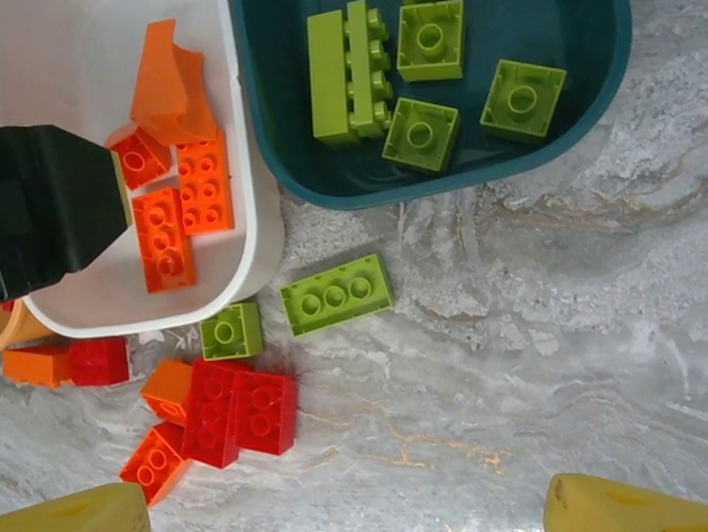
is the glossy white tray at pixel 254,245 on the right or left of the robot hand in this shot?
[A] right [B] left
B
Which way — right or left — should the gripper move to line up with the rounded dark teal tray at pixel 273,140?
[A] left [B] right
A
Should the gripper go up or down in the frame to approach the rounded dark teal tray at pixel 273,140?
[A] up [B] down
A
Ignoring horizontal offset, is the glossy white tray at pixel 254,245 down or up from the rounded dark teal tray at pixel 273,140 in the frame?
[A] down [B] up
A
